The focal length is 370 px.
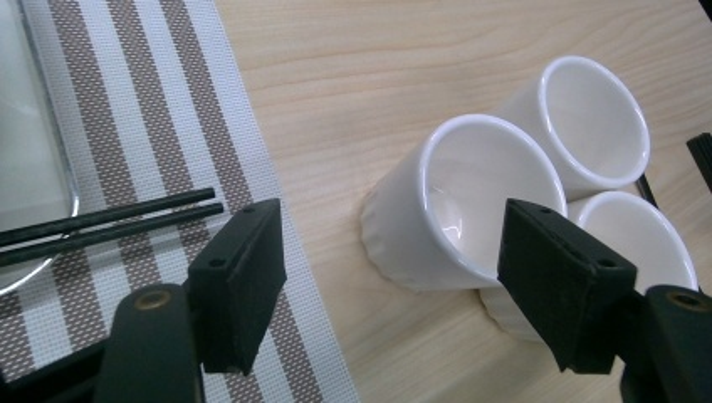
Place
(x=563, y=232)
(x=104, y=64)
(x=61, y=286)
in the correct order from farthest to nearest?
(x=104, y=64), (x=61, y=286), (x=563, y=232)

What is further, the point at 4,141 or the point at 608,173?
the point at 608,173

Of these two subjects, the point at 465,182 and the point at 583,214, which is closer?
the point at 583,214

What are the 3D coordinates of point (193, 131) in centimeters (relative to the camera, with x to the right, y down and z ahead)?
(-7.6, -3.3, 16.9)

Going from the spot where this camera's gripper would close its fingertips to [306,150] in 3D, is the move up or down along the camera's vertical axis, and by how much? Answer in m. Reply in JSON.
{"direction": "up", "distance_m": 0.034}

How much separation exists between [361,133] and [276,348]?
0.377 feet

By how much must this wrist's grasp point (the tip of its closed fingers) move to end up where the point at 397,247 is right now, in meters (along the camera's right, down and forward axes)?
(0.006, 0.011, 0.030)

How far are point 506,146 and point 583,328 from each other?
0.092 metres

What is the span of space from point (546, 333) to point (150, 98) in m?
0.179

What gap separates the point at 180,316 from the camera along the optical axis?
6.1cm

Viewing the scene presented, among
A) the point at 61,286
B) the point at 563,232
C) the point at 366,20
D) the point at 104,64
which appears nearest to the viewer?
the point at 563,232

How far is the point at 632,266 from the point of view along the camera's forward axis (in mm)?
67

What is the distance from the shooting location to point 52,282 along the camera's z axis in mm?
137

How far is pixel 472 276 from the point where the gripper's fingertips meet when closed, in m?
0.035

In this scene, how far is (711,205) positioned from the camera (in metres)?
0.281

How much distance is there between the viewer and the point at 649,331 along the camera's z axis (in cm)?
5.9

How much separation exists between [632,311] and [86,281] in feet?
0.565

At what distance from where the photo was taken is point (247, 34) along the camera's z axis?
0.192m

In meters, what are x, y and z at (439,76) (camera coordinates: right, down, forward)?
(0.052, -0.079, 0.227)

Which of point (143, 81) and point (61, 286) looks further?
point (143, 81)

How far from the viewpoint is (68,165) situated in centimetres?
13.2

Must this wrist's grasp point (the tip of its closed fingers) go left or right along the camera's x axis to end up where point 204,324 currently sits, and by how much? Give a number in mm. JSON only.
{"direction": "left", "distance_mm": 38}

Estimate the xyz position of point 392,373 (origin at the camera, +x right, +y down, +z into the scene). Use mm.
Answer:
(17, 80, 168)

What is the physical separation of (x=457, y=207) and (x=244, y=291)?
14.1 cm

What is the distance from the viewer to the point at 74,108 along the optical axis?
155 millimetres

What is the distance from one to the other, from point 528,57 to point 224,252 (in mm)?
265

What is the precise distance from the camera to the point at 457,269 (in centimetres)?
12.1
